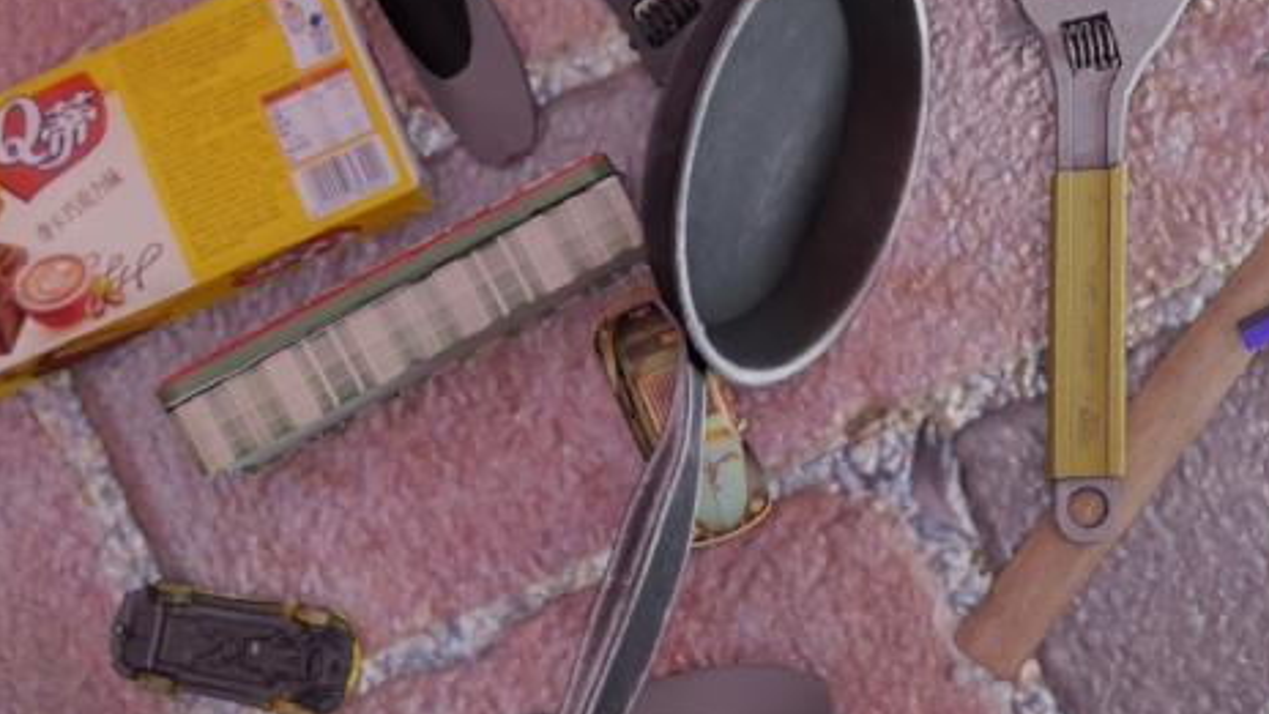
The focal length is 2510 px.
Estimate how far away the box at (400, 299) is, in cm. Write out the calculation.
Edge pixels: (180, 438), (632, 199)
Physical span ≈ 20.9 cm
Span in the image = √((632 − 180)² + (438 − 199)²) = 511 px
Distance = focal length × physical span / span in the image = 2510 × 20.9 / 511 = 102.7 cm
